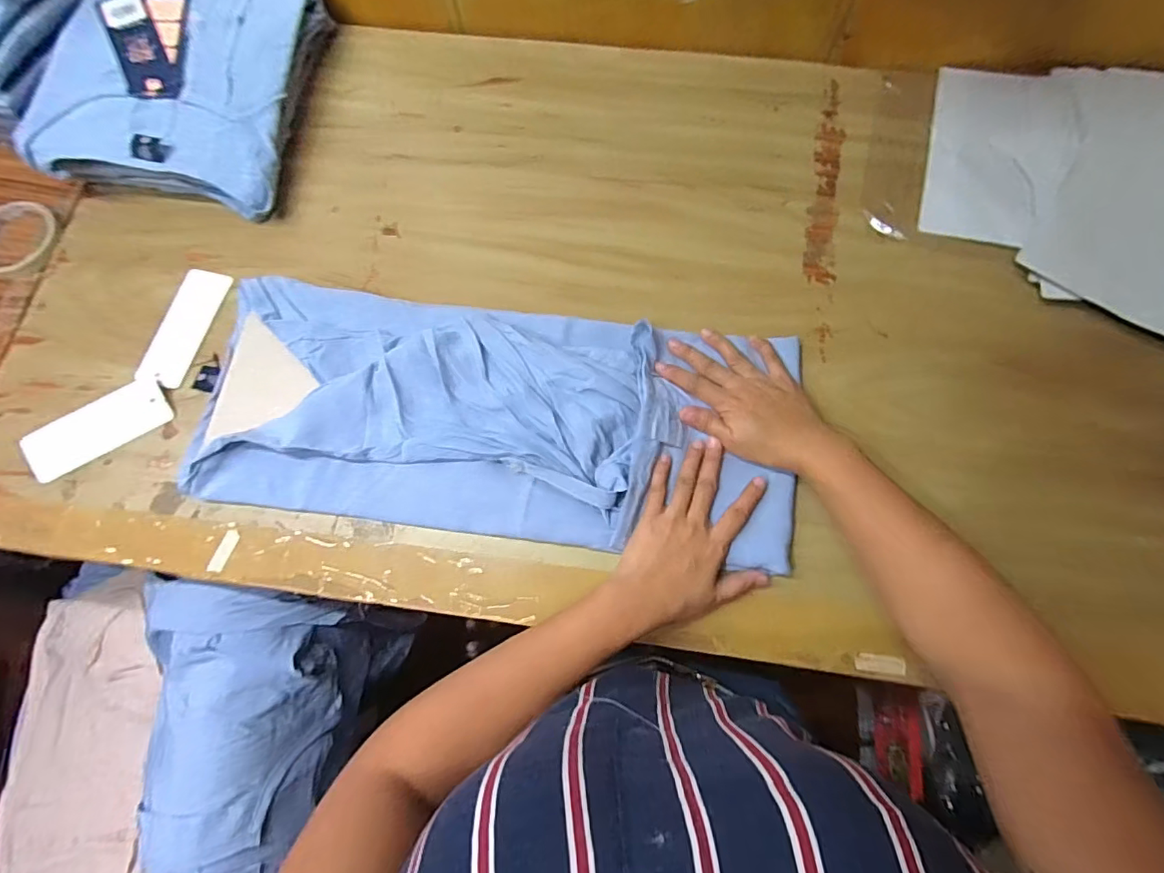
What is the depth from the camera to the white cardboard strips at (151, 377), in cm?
47.5
